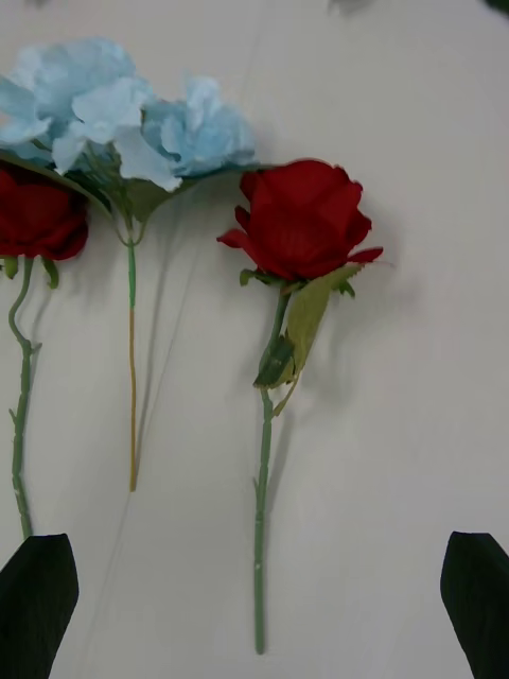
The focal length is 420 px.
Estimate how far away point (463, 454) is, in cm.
24.1
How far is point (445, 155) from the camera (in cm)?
24.7
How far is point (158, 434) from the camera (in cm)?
29.8
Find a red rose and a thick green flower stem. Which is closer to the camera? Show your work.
Red rose: pixel (299, 218), depth ≈ 20.9 cm
Thick green flower stem: pixel (20, 418), depth ≈ 33.4 cm
Comparison: 20.9 < 33.4
Answer: red rose
